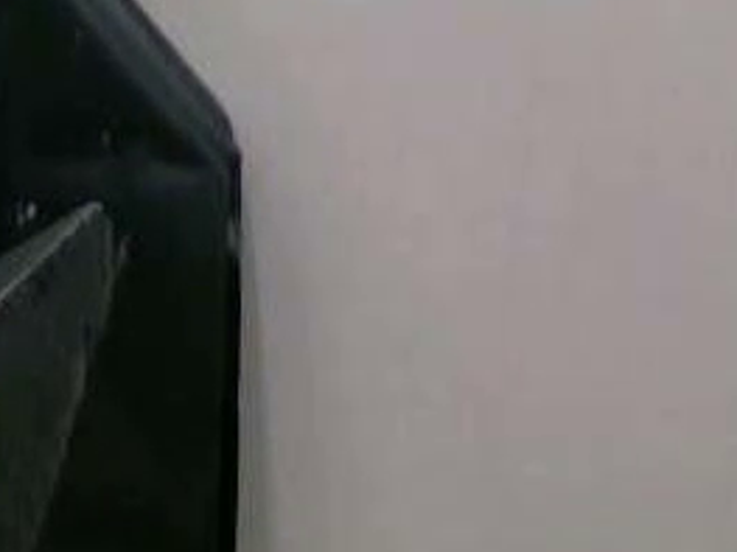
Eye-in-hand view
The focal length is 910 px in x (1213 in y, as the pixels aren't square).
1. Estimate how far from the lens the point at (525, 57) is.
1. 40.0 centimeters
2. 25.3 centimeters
1
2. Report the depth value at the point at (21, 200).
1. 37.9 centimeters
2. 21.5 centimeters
1
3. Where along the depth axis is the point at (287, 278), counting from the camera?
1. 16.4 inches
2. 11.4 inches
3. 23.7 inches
1
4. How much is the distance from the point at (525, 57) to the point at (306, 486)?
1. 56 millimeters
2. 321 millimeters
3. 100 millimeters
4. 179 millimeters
4
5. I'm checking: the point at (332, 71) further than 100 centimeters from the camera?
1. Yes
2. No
2
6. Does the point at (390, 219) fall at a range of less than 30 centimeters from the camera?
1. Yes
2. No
2
